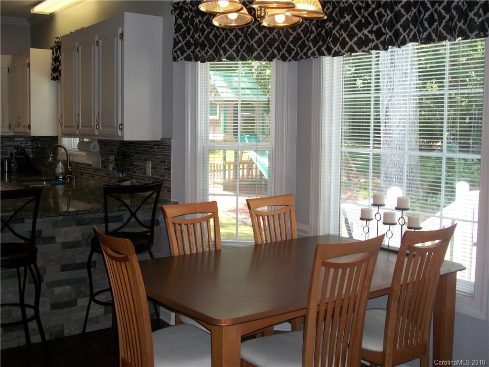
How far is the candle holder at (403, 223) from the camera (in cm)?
327.0
